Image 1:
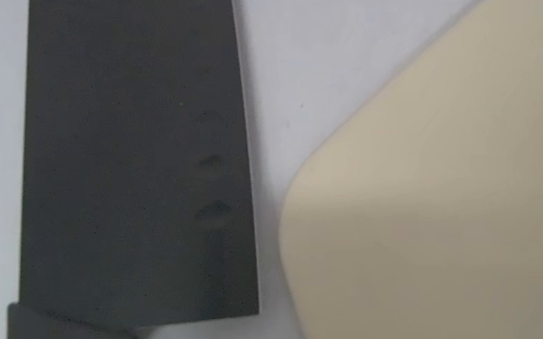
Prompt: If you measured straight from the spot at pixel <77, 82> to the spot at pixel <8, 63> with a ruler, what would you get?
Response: 3.5cm

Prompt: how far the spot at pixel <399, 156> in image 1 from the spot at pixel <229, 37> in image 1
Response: 5.5cm

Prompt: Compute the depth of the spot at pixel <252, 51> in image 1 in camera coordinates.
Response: 13.6cm

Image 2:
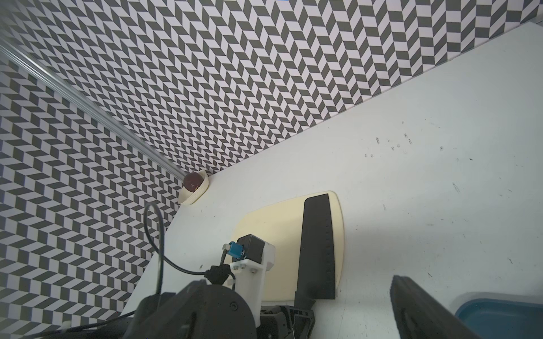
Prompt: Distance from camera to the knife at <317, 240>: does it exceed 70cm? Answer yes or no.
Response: no

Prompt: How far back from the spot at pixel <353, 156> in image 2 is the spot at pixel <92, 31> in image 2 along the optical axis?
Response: 9.7cm

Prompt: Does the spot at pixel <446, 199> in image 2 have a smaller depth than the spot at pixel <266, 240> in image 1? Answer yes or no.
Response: no

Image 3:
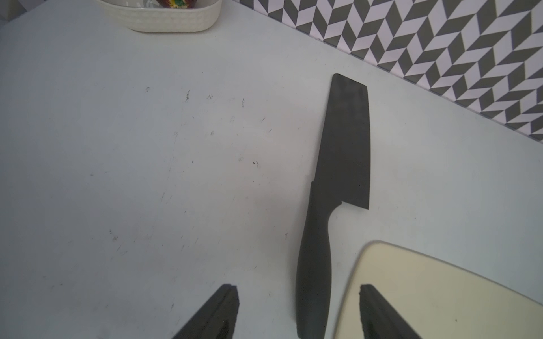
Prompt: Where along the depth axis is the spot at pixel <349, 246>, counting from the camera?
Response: 19.7cm

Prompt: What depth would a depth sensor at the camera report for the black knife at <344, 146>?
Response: 24.5cm

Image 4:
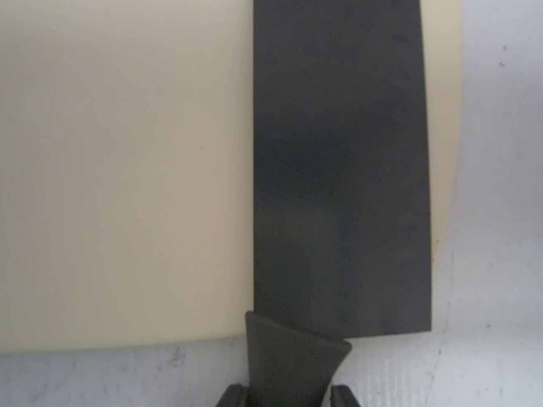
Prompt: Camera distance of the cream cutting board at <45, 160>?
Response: 8.8cm

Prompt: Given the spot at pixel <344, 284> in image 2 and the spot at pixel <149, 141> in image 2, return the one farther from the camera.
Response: the spot at pixel <149, 141> in image 2

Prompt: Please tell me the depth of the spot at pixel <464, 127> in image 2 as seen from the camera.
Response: 31.3cm

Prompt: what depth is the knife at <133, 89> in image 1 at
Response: 13.0cm

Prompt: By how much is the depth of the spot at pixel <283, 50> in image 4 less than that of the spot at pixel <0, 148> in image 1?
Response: 3.1cm

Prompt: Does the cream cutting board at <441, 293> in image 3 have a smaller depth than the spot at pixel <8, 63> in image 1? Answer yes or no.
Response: no

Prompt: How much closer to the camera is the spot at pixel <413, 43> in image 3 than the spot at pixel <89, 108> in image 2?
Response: 35.7cm

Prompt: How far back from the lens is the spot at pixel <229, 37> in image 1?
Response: 13.1cm

